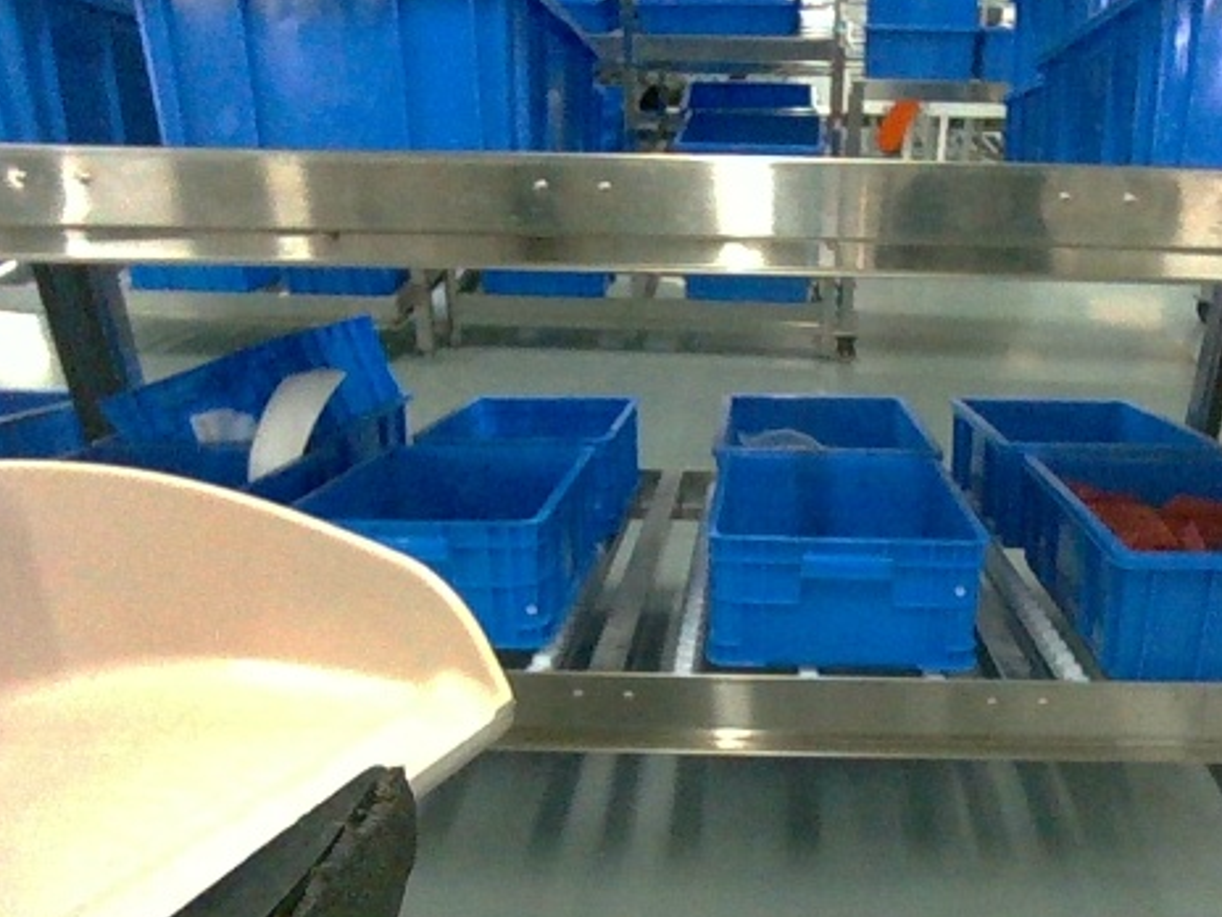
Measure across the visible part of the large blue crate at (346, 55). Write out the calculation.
Physical size: about 43.6 cm
Edges: (151, 55), (593, 55)
Size in pixels = 593 - 151 = 442 px
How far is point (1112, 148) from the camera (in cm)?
104.2
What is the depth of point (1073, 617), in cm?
135.5
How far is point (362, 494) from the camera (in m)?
1.49
